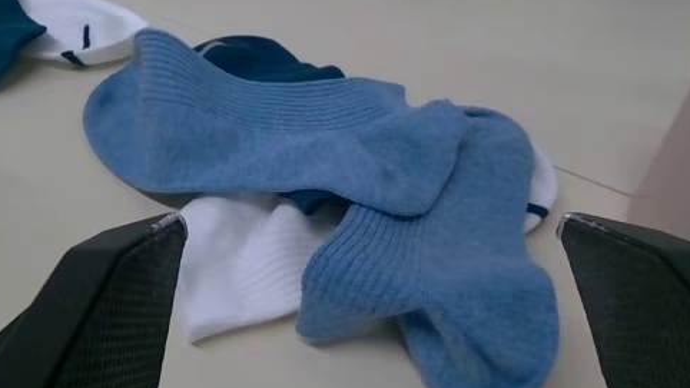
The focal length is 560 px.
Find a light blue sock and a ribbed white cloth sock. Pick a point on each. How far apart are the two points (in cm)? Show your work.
Light blue sock: pixel (451, 269), depth ≈ 21.5 cm
Ribbed white cloth sock: pixel (92, 32), depth ≈ 36.4 cm
Offset in the image plane ≈ 23.9 cm
Depth offset = 36.4 - 21.5 = 14.9 cm
Distance = √(offset in the image plane² + depth offset²) = √(23.9² + 14.9²) = 28.2 cm
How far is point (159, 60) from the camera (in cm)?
28.4
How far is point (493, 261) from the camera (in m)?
0.220
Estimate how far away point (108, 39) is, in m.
0.359
